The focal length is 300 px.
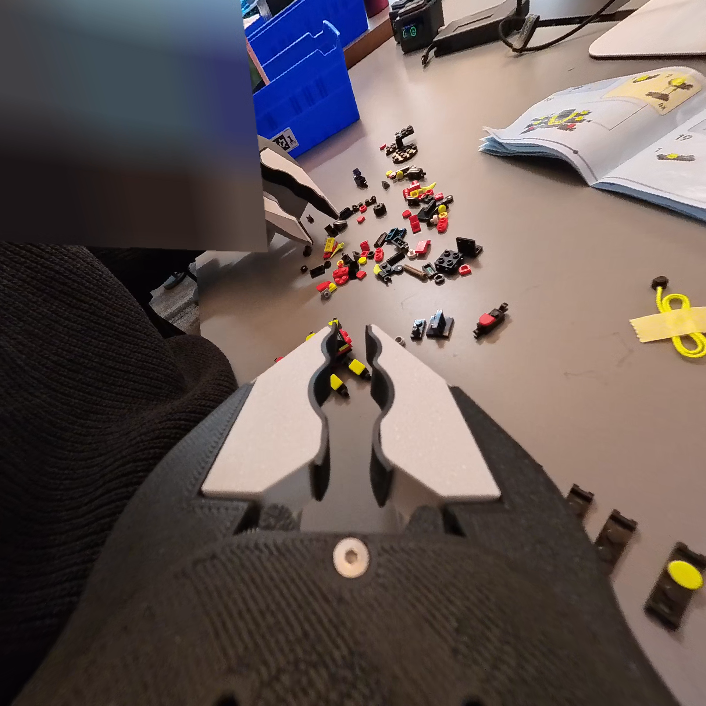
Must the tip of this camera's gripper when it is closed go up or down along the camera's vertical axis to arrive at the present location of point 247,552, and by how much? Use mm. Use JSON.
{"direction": "down", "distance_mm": 48}

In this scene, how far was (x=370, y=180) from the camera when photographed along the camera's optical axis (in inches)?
14.63

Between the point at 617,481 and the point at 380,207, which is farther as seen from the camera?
the point at 380,207

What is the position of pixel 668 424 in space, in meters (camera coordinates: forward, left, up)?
(0.134, -0.142, -0.032)

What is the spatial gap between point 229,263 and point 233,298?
0.089m

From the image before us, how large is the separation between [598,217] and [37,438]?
37.8cm

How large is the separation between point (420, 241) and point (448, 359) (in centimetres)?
12.1

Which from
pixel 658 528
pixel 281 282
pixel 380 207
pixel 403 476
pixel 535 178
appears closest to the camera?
pixel 403 476

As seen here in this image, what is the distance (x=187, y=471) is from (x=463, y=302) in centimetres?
20.1

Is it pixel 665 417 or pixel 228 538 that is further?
pixel 665 417

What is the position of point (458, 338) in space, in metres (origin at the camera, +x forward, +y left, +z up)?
(0.202, -0.072, 0.010)

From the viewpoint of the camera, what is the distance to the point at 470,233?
25.0 centimetres

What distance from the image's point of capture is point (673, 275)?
16.6 centimetres

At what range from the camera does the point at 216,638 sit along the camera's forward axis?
0.136ft

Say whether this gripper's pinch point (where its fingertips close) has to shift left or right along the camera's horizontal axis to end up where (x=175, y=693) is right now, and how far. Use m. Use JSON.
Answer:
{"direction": "left", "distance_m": 0.022}

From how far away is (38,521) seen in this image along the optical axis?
0.151 m

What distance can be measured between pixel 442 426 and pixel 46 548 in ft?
0.684

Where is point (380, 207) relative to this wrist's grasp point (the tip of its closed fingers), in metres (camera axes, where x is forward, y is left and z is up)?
(0.161, -0.029, 0.139)

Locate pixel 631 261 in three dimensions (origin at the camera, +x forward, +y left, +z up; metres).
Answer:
(0.180, -0.169, 0.056)

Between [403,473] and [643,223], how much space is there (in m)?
0.241

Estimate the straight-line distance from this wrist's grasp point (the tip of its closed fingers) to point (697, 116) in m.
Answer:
0.297

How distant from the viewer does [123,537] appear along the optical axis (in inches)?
2.21

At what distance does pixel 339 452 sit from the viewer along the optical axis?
0.194 metres

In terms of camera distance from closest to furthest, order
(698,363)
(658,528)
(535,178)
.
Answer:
(658,528), (698,363), (535,178)

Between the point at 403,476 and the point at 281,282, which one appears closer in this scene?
the point at 403,476

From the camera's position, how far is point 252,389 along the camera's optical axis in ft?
0.303

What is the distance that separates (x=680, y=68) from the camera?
22.0 centimetres
